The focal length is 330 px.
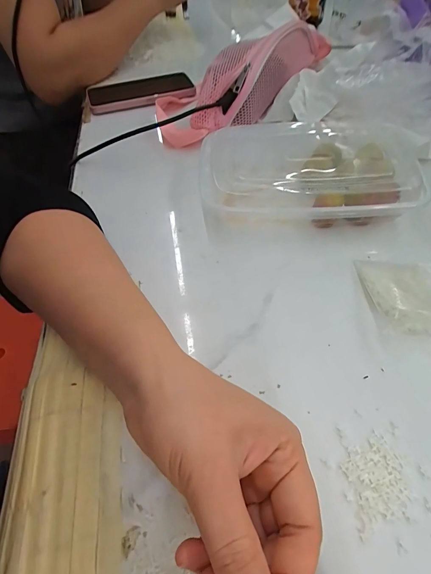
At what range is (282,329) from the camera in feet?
0.853

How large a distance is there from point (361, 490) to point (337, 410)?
0.154 feet

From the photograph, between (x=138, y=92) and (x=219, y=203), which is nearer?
(x=219, y=203)

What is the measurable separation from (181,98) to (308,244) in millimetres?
340

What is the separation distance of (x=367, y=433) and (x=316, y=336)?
0.074 meters

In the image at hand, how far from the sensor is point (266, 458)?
0.155m

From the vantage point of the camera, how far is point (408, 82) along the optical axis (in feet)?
1.050

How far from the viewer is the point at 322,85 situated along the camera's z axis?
0.433m

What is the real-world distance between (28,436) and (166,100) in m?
0.462

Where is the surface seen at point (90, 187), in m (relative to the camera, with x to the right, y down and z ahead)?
(-0.159, -0.127, 0.415)

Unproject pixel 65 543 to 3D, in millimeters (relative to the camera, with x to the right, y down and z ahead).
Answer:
(-81, 139, 176)

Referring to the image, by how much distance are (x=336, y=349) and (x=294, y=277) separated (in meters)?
0.071

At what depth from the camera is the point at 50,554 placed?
0.570ft

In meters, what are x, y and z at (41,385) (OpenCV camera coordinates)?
(-0.125, 0.071, 0.234)

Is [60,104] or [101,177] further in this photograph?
[60,104]

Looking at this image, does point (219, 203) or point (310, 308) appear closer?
point (310, 308)

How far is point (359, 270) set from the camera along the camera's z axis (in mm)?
290

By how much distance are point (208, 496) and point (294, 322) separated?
15.9 cm

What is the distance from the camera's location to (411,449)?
205 mm

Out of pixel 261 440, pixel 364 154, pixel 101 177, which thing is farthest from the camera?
pixel 101 177

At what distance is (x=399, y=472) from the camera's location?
0.197 m

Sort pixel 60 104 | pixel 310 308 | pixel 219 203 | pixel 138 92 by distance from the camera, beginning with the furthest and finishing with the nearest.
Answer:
pixel 60 104, pixel 138 92, pixel 219 203, pixel 310 308

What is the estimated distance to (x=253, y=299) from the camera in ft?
0.911
